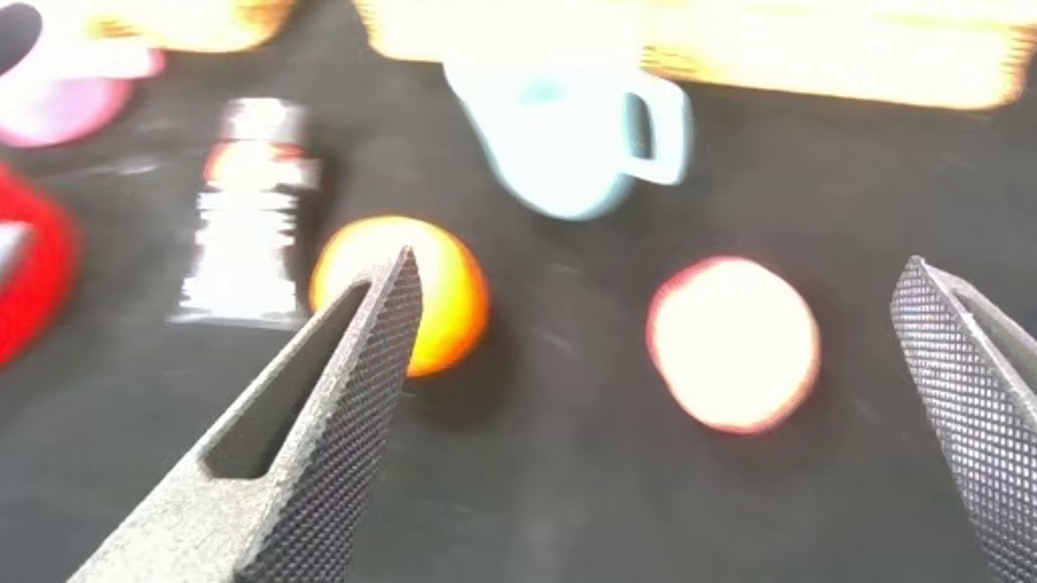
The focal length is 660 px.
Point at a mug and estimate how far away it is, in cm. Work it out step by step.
Pixel: (53, 77)
Endpoints: (66, 19), (66, 141)
Apparent size = 141 - 19 = 122 px
Physical size ≈ 7.8 cm
Distance from the camera = focal length * physical size / apparent size = 660 * 7.8 / 122 = 42.2 cm
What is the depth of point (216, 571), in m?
0.07
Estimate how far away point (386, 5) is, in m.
0.40
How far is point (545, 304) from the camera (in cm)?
35.2
